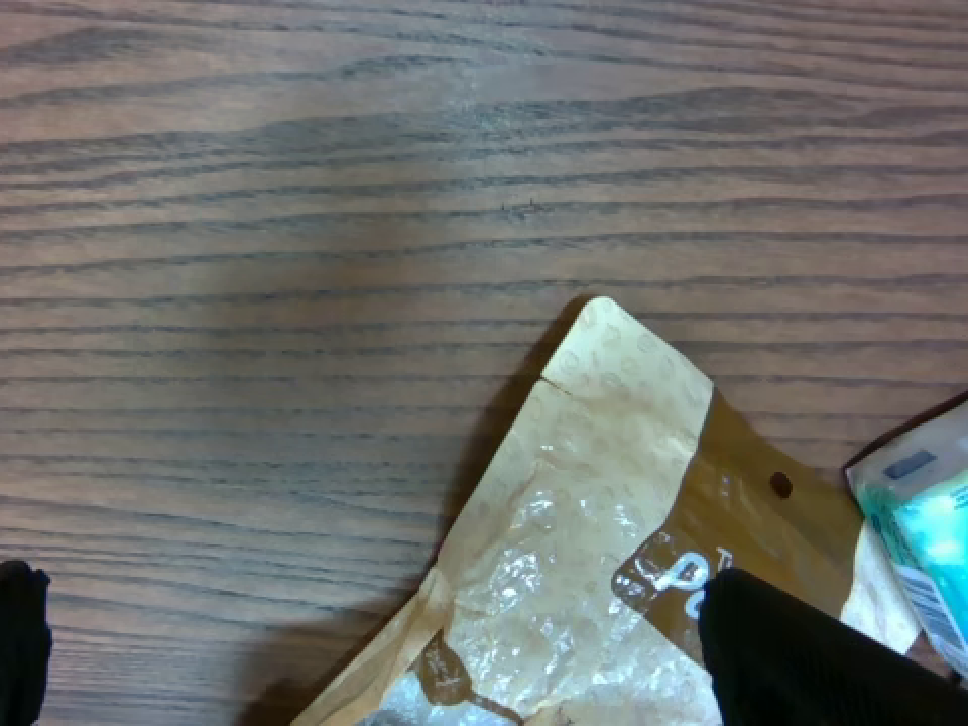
Are the gripper fingertips closer than 70 millimeters to the pale blue packet? True or false? false
Are the gripper fingertips closer than 80 millimeters to the small white barcode label? True or false? false
